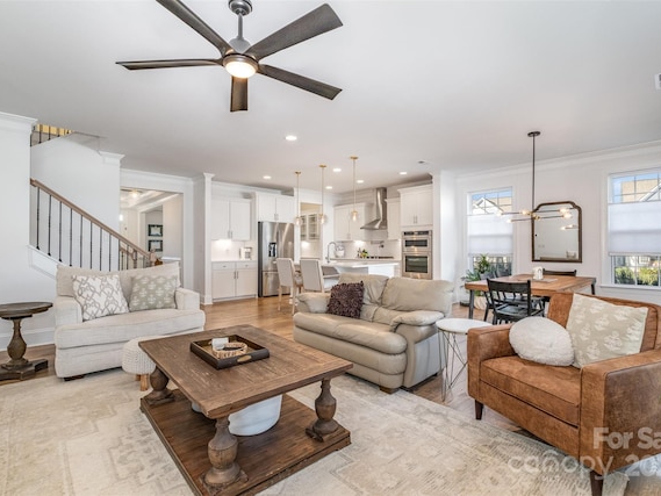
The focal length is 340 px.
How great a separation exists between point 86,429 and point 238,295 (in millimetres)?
5413

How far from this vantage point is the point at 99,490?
1.67m

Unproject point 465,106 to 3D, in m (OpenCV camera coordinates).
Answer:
(1.40, -1.46, 3.46)

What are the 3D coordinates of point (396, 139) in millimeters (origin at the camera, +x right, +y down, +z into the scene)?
(904, -1461, 4565)

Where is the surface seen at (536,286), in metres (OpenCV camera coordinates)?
(2.29, 0.43, 3.69)

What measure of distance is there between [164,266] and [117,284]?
0.54m

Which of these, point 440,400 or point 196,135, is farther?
point 196,135

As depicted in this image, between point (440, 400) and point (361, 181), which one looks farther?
point (361, 181)

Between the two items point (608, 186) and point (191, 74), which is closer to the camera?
point (191, 74)

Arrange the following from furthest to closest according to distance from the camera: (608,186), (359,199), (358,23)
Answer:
1. (359,199)
2. (608,186)
3. (358,23)

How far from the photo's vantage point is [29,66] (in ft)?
9.40

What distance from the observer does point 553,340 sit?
2.07m

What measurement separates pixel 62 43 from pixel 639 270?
7.19 meters

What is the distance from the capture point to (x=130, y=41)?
2468 mm

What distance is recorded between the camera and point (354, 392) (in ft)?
9.05

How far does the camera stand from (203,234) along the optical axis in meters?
7.03

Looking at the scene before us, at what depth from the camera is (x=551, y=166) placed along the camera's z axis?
5628mm

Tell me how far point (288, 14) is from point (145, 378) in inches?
114

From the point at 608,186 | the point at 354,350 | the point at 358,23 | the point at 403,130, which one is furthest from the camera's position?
the point at 608,186

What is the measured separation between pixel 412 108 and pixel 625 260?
4.26 meters

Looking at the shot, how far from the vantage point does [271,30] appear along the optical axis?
7.65ft

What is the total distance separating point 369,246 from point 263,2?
694cm

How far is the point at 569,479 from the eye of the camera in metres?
1.69
